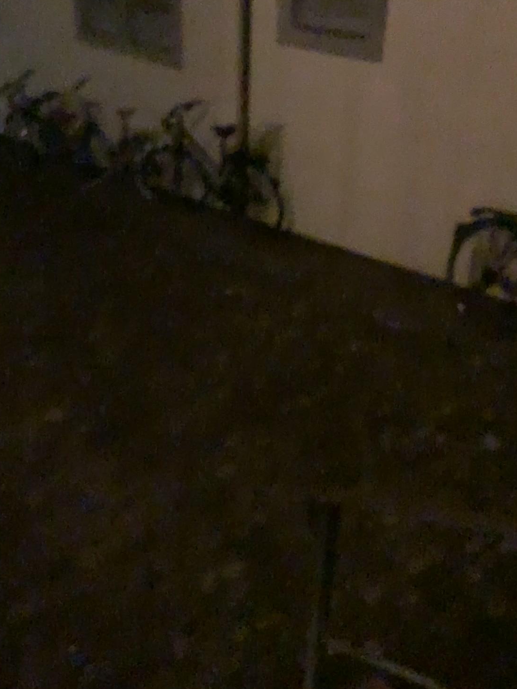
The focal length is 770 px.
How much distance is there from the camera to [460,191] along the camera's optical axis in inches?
194

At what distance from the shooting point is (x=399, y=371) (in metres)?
4.31

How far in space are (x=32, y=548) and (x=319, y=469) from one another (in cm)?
125

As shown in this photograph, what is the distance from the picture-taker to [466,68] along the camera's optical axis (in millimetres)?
4619

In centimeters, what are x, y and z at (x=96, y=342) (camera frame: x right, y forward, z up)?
(-97, 461, 1)

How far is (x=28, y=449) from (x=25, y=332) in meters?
1.27

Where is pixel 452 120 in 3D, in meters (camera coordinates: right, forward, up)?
(1.24, 4.81, 1.43)

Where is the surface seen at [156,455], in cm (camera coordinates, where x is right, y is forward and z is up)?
(-47, 360, -52)

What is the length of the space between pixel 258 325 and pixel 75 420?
141 centimetres

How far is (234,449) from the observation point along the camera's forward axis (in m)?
3.64

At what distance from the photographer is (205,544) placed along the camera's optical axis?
3052mm

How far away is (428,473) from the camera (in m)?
3.40

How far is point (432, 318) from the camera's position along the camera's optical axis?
483cm

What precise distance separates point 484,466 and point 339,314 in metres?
1.75

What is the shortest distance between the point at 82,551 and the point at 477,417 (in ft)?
6.58

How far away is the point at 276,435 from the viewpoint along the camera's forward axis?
3756 millimetres

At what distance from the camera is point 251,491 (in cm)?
335
